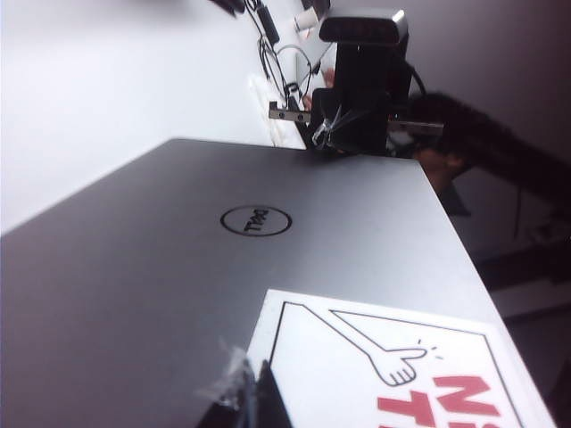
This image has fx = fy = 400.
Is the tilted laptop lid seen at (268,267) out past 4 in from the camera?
Yes.
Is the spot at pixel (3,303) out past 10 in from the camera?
No.
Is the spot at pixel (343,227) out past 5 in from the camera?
Yes.
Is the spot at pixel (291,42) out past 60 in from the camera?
No.
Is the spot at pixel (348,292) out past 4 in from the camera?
Yes.
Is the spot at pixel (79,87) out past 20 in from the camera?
No.
